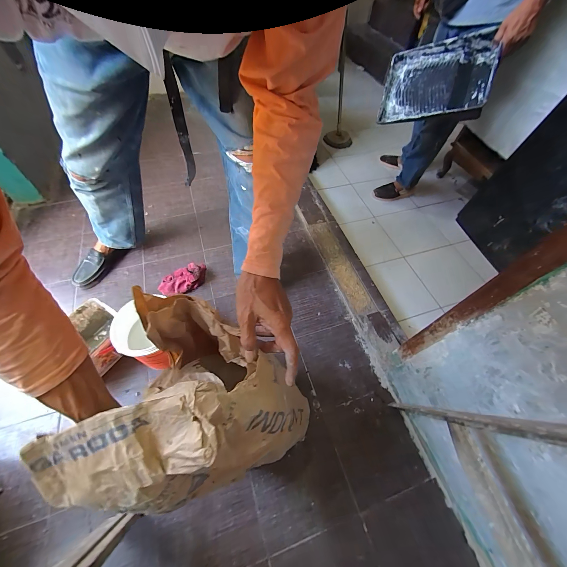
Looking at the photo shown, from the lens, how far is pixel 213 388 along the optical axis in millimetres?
352

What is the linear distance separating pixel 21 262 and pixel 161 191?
114.9cm

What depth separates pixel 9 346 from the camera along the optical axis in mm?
273

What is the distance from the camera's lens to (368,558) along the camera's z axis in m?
0.613

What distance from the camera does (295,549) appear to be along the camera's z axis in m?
0.614

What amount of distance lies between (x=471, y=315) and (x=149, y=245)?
3.882 ft

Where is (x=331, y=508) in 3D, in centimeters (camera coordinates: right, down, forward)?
(12.8, 59.3, 65.9)

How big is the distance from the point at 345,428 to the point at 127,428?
2.094ft

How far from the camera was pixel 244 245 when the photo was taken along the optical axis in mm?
789

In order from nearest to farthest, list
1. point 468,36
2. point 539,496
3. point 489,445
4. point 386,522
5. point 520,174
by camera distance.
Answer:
point 539,496
point 489,445
point 386,522
point 468,36
point 520,174

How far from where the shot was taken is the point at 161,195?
1.287 m

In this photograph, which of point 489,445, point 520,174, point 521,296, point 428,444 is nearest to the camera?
point 521,296

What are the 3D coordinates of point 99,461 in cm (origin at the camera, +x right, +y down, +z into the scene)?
(-23.2, 22.5, 31.5)

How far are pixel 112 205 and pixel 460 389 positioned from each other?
1.082 m

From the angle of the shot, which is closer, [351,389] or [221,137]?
[221,137]

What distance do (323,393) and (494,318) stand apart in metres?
0.529

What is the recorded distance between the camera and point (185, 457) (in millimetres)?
326

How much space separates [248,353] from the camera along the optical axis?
1.230 feet

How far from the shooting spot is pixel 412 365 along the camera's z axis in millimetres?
681

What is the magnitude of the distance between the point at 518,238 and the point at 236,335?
1.395 meters

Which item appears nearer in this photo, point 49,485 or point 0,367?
point 0,367

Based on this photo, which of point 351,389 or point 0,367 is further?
point 351,389

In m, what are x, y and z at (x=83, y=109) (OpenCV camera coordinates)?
(-0.411, -0.357, 0.513)
